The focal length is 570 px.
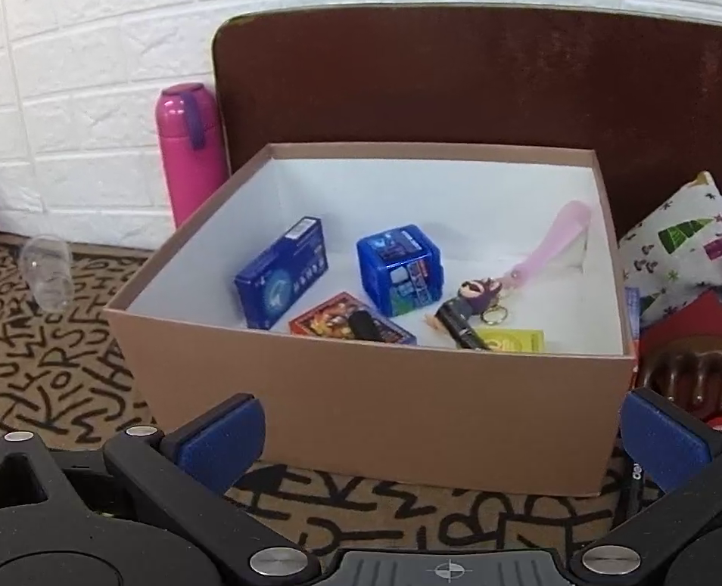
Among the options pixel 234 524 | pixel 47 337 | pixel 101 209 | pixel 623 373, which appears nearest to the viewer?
pixel 234 524

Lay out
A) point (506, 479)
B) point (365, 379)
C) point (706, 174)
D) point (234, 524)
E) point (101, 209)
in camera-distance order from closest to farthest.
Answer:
point (234, 524) → point (365, 379) → point (506, 479) → point (706, 174) → point (101, 209)

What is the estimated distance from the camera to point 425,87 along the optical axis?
0.465 metres

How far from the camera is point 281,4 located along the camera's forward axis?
473 mm

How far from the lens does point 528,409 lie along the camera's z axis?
275 millimetres

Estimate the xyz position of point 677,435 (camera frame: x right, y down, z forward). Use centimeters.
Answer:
(6.5, 3.1, 10.3)

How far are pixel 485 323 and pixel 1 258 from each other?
0.640 meters

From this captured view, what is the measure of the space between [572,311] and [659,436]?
354 millimetres

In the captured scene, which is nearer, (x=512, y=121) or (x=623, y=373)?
(x=623, y=373)

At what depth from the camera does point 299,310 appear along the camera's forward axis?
1.644 feet

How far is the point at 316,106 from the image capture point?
1.654 feet

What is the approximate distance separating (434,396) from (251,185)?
0.287 metres

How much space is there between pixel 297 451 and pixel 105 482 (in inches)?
10.53

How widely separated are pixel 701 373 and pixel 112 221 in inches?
25.85

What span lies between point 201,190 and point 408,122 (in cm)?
21.1

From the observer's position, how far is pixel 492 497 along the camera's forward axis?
32.4 centimetres

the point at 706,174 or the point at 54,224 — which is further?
the point at 54,224

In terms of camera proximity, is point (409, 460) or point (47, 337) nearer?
point (409, 460)

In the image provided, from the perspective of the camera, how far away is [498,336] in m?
0.411

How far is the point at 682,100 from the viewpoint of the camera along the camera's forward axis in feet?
1.310

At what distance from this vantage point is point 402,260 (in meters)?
0.452

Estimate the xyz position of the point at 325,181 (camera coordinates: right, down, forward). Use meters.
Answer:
(-0.034, -0.103, 0.524)

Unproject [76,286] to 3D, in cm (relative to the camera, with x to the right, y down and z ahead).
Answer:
(-32.3, -0.4, 58.5)
